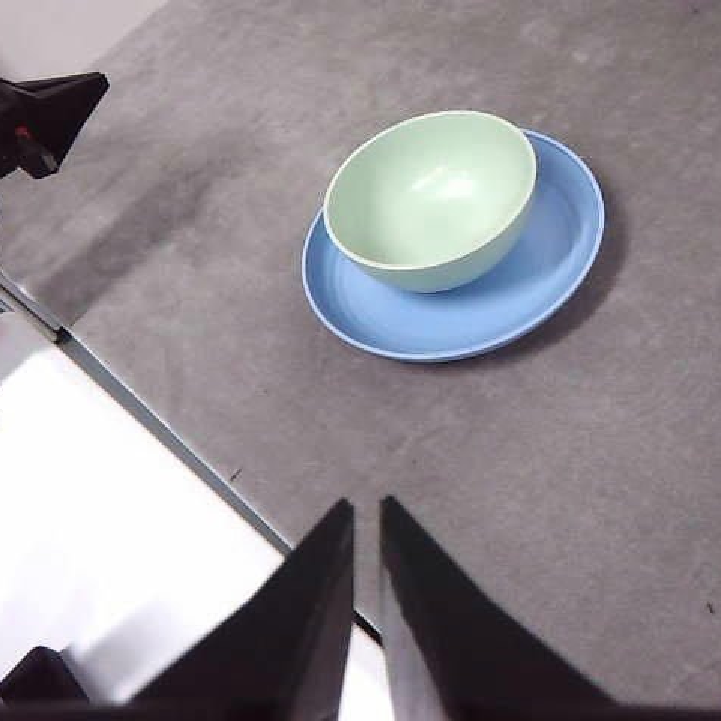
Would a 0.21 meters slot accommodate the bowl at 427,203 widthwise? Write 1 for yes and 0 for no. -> 1
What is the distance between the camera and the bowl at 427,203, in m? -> 0.475 meters
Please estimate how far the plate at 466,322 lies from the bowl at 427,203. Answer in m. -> 0.104 meters
